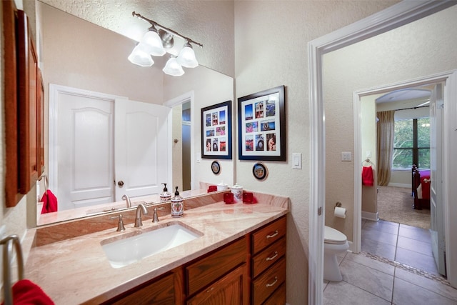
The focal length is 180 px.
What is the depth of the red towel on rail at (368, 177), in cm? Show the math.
Opposite edges: (367, 166), (368, 186)
Actual span ≈ 37.2 cm
Span in the image = √((368 − 367)² + (186 − 166)²) = 20 px
Distance = focal length × actual span ÷ span in the image = 180 × 37.2 ÷ 20 = 334.8 cm
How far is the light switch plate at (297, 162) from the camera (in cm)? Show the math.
Opposite edges: (296, 153), (296, 169)
Actual span ≈ 13.0 cm
Span in the image = 169 − 153 = 16 px
Distance = focal length × actual span ÷ span in the image = 180 × 13.0 ÷ 16 = 146.2 cm
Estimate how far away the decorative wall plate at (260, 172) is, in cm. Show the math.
Opposite edges: (259, 162), (259, 180)
Actual span ≈ 16.1 cm
Span in the image = 180 − 162 = 18 px
Distance = focal length × actual span ÷ span in the image = 180 × 16.1 ÷ 18 = 161.0 cm
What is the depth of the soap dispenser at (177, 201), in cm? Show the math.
Opposite edges: (177, 186), (177, 217)
Actual span ≈ 22.4 cm
Span in the image = 217 − 186 = 31 px
Distance = focal length × actual span ÷ span in the image = 180 × 22.4 ÷ 31 = 130.1 cm
